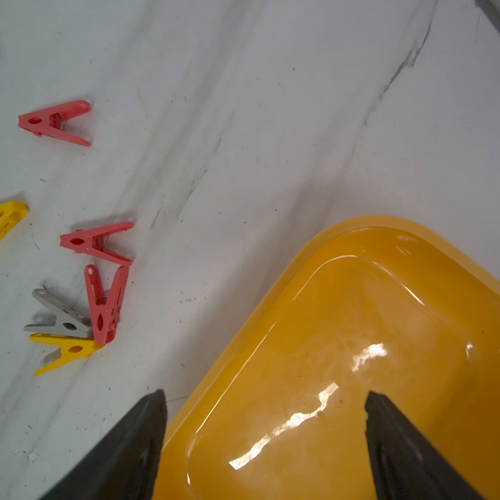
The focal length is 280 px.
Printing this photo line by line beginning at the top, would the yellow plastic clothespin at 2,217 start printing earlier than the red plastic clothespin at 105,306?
yes
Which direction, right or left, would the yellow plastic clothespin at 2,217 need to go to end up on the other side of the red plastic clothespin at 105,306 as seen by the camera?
right
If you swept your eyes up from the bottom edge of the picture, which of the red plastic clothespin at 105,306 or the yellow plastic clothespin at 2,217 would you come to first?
the red plastic clothespin
